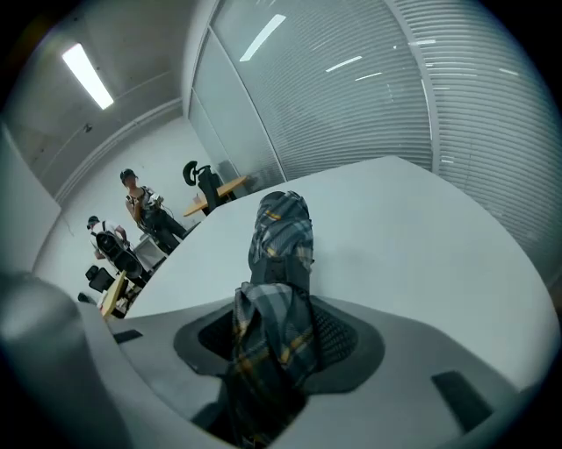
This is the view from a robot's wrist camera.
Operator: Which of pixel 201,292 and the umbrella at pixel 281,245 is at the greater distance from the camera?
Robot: Pixel 201,292
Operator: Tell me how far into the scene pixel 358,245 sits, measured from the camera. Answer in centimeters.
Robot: 19.2 centimeters
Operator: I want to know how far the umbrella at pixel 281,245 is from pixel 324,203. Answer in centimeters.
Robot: 26.1 centimeters
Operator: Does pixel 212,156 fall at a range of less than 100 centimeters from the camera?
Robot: Nope
